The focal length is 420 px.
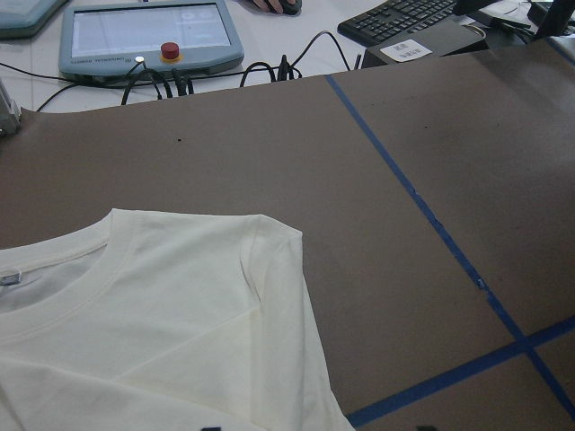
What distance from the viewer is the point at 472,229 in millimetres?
413

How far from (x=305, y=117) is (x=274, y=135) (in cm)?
5.1

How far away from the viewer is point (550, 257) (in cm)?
40.0

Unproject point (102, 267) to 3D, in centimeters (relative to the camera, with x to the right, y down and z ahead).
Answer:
(-15.4, 4.1, 34.8)

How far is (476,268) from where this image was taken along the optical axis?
38.4 cm

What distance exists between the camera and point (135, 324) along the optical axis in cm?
32.0

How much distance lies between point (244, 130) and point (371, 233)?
0.619 ft

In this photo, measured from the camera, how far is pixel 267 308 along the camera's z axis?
315 millimetres

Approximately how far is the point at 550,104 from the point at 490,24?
0.955 feet

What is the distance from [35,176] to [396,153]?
37.7 cm

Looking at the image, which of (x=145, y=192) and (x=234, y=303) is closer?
(x=234, y=303)

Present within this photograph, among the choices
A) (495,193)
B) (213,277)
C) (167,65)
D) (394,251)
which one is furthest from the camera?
(167,65)

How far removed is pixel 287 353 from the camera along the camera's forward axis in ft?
0.942

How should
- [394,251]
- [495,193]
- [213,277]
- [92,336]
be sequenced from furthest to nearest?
[495,193], [394,251], [213,277], [92,336]

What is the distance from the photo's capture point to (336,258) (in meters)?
0.378

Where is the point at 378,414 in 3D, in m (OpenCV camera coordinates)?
(0.064, 0.140, 0.296)

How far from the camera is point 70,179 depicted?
16.05 inches

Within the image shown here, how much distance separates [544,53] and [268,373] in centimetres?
66.9

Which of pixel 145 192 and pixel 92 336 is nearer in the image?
pixel 92 336

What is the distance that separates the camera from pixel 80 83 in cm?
66.8

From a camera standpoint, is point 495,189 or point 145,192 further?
point 495,189

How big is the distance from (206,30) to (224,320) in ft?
1.989

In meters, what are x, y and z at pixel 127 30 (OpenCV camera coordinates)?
(-0.283, -0.331, 0.733)
